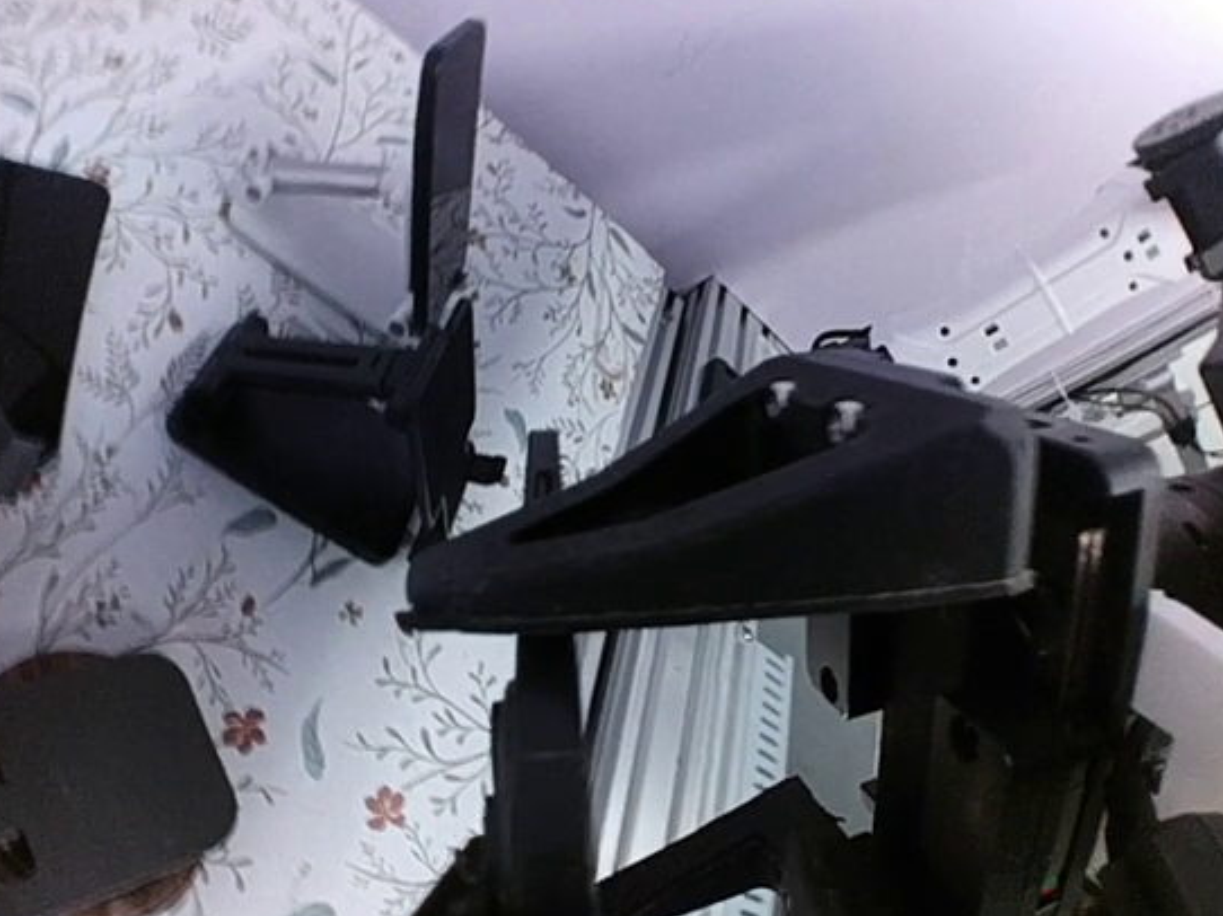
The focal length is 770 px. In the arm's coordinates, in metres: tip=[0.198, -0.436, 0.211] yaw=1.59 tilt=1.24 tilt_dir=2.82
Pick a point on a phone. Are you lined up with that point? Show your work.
Phone: pixel (19, 249)
Going straight down, the gripper lands at: (231, 897)
Error right in the picture ≈ -0.170 m
Error up in the picture ≈ 0.200 m
Picture right, in the arm's axes = (cos(yaw), sin(yaw)) = (cos(1.59), sin(1.59)) = (-0.019, 1.000)
Picture up, in the arm's axes = (-sin(yaw), cos(yaw)) = (-1.000, -0.019)
Move = error right × picture right + error up × picture up = -0.170 × (-0.019, 1.000) + 0.200 × (-1.000, -0.019) = (-0.197, -0.174) m
New position = tip + move = (0.198, -0.436) + (-0.197, -0.174) = (0.001, -0.610) m
Length of the move = √((-0.197)² + (-0.174)²) = 0.263 m
Lined up (within 0.02 m)? 0.263 ≥ 0.02, so no
